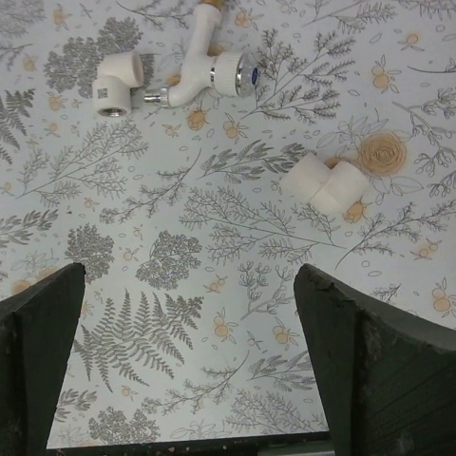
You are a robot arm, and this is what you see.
**To put a marker next to the small white elbow fitting at pixel (331,190) on the side nearest the faucet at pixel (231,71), should it go on the left or right of the small white elbow fitting at pixel (331,190) in the photo?**
left

**A curtain drawn sideways across the camera's view hides the faucet sooner than the plain white elbow fitting at pixel (120,70). Was it drawn from the right or left?**
right

**If you pull the small white elbow fitting at pixel (331,190) toward the centre of the photo, on which side of it are you, left or right?**
left

**Scanning the photo bottom row first and moving up, which gets encountered earlier, the small white elbow fitting at pixel (331,190) or the plain white elbow fitting at pixel (120,70)?**
the small white elbow fitting

